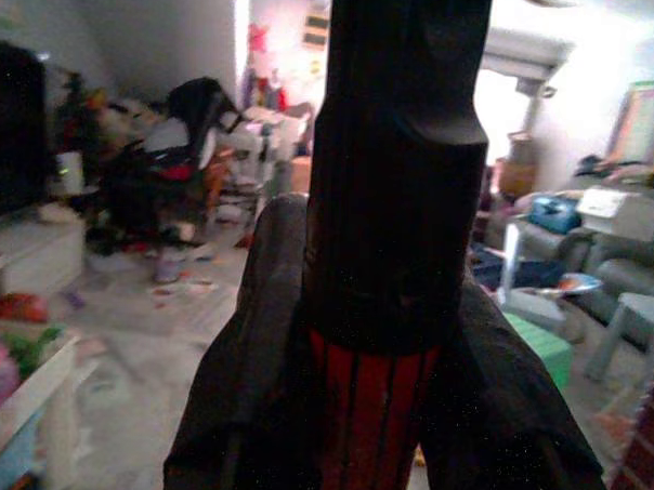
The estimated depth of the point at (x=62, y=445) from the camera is 1.004 m.
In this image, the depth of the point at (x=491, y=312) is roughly 0.064 m.
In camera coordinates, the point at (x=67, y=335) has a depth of 0.977 m.
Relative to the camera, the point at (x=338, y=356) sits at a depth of 0.063 m.
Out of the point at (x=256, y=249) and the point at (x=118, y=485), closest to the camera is the point at (x=256, y=249).
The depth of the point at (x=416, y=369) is 0.064 m.
